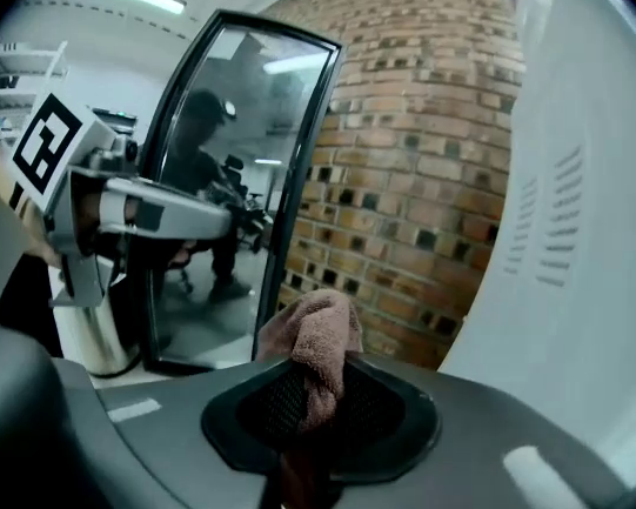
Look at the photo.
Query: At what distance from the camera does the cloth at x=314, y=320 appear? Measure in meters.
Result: 0.09
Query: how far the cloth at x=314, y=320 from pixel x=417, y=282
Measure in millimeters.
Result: 401
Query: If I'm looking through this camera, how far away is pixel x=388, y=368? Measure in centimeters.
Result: 7
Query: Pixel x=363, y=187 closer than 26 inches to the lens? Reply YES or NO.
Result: YES
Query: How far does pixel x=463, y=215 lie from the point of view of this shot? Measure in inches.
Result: 14
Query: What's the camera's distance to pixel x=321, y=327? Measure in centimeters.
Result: 9
